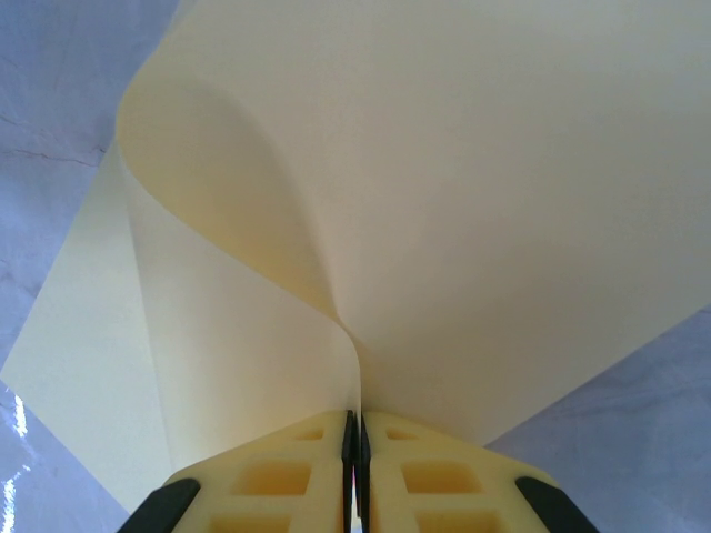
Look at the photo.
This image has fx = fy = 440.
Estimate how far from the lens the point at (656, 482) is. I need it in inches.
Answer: 3.0
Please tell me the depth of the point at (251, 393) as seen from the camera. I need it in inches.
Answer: 4.0
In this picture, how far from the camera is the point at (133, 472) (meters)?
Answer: 0.123
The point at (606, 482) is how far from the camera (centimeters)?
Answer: 7.9
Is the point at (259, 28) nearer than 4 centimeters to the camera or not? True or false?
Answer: false
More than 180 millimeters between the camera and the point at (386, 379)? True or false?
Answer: false
